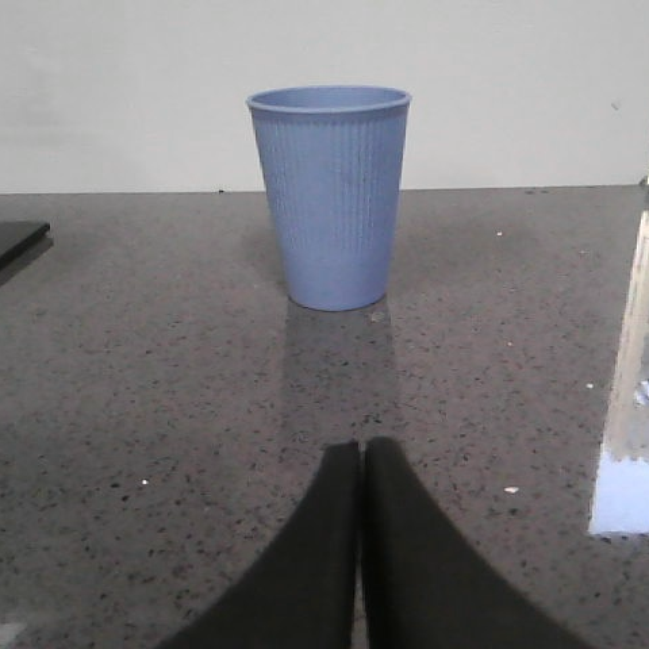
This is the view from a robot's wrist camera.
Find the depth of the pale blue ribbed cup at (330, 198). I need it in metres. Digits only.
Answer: 0.311
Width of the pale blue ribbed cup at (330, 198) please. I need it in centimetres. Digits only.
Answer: 6.6
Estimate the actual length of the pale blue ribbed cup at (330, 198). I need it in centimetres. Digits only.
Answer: 11.9
